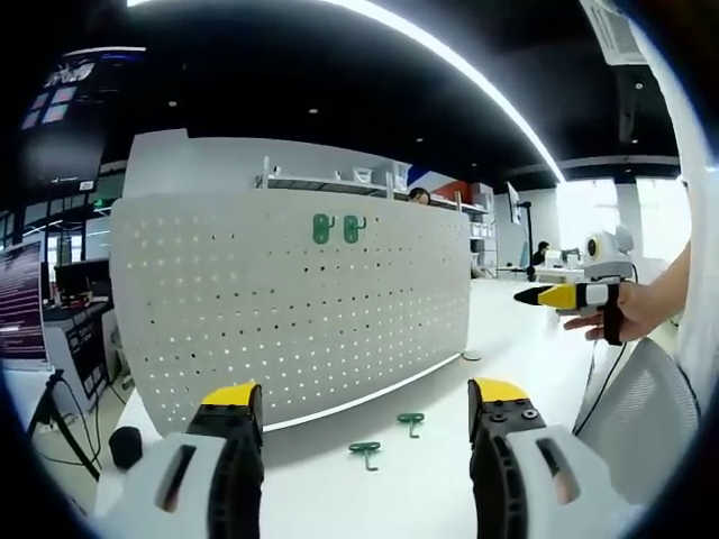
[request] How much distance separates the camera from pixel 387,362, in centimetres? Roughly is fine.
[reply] 43 centimetres
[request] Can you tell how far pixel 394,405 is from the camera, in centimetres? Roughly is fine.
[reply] 39 centimetres
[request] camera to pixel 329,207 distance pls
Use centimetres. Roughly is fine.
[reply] 35 centimetres
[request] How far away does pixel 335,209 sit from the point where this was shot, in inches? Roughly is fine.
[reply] 14 inches
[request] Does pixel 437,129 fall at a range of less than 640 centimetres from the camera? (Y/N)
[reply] Y
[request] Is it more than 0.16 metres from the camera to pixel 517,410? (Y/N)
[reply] N
